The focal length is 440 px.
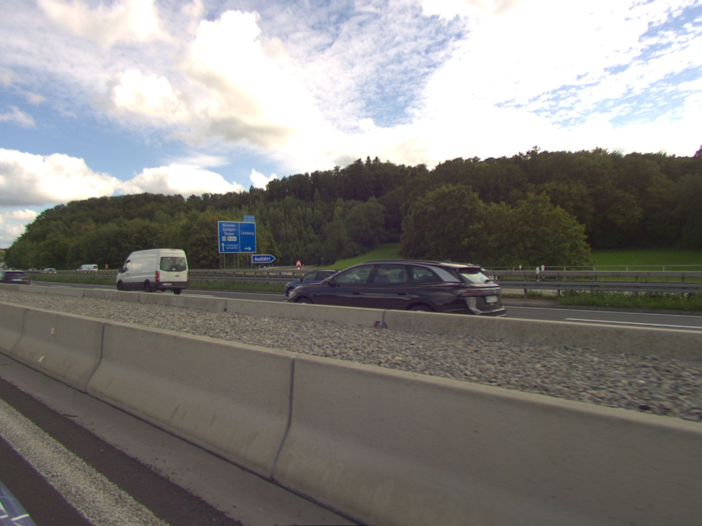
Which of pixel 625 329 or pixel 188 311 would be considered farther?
pixel 188 311

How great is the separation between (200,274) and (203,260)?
856 mm

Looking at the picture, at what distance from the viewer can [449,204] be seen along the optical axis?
44177mm

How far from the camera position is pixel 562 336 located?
4408mm

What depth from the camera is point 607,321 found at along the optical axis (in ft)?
13.7

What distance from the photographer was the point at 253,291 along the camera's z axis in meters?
29.6

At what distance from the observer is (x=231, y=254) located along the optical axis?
58.1 meters

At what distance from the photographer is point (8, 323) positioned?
803 cm

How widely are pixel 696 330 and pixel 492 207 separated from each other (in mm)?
39369

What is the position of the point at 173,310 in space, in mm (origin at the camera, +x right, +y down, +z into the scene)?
(-3385, 877, 8216)

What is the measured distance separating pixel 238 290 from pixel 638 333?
29.1 m

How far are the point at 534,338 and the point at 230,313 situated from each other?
15.9 ft

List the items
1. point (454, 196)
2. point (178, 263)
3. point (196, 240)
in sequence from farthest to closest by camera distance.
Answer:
point (196, 240) → point (454, 196) → point (178, 263)

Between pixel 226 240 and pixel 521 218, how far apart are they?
121ft

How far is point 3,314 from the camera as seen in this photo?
8.36 metres

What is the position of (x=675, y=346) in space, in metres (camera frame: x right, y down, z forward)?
(2.74, 0.69, 3.84)

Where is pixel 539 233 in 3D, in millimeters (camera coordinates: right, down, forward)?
(15710, -2364, 37353)

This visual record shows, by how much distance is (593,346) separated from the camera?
420 centimetres

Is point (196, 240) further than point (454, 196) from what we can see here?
Yes

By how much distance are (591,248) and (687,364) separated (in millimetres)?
39668

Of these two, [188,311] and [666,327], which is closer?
[666,327]

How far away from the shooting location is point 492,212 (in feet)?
138

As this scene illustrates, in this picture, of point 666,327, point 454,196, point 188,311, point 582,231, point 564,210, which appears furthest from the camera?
point 454,196
